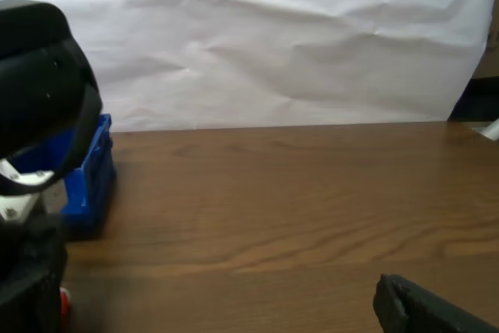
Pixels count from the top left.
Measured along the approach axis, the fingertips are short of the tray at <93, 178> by 24.3 centimetres.
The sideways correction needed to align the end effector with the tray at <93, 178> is 14.2 centimetres left.
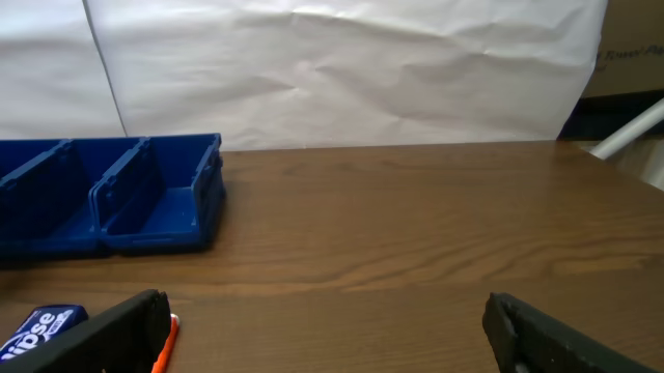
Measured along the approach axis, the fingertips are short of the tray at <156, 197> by 31.6 centimetres.
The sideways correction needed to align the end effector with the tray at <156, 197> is 23.9 centimetres left.
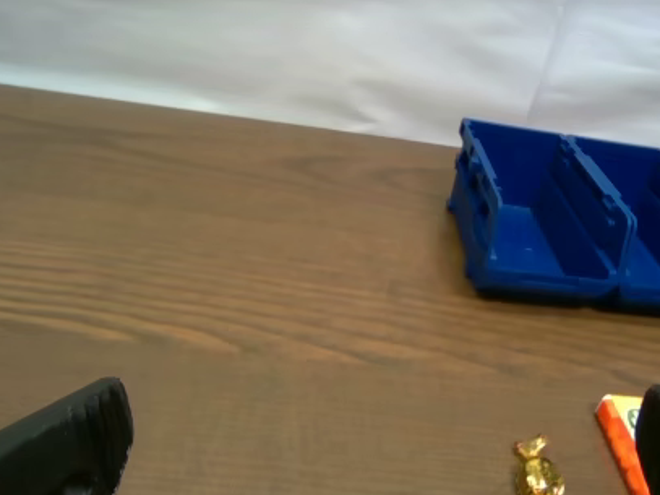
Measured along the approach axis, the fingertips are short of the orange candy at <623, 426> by 15.2 centimetres.
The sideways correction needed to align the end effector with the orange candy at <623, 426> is 13.3 centimetres right.
